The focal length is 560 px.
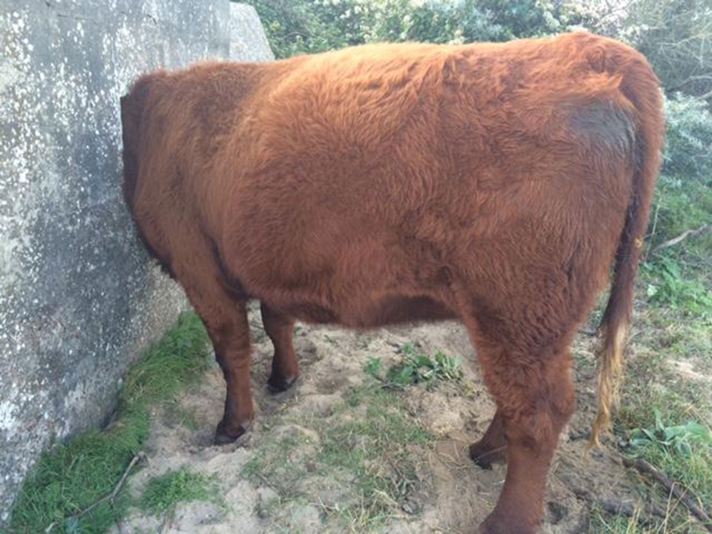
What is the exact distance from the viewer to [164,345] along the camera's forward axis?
11.7 feet

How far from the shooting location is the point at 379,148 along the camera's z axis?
7.04ft

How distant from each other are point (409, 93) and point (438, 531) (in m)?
1.83

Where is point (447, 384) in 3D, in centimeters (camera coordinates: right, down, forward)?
(56, 72, 342)

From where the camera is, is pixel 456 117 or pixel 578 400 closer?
pixel 456 117

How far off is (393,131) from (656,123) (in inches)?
37.3

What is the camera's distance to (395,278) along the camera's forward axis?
227cm

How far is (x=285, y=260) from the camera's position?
8.30ft

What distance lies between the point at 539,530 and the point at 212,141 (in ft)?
7.64

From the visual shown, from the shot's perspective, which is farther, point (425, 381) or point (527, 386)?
point (425, 381)

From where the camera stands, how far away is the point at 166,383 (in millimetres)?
3266

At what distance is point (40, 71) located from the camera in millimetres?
2348

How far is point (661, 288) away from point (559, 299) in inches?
120

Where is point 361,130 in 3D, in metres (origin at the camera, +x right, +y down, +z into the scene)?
(0.02, -0.53, 2.18)

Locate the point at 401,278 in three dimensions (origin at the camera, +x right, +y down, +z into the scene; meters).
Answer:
(0.18, 0.05, 2.26)

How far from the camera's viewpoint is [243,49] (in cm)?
585

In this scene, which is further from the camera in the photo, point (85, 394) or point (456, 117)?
point (85, 394)

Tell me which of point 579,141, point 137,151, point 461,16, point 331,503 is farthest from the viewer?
point 461,16

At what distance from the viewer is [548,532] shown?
2.44 m

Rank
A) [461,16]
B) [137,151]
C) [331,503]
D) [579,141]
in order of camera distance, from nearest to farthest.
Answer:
[579,141], [331,503], [137,151], [461,16]

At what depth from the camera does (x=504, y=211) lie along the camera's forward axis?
2.00 metres

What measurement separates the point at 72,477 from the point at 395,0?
6.28m

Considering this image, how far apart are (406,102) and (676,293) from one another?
3474mm
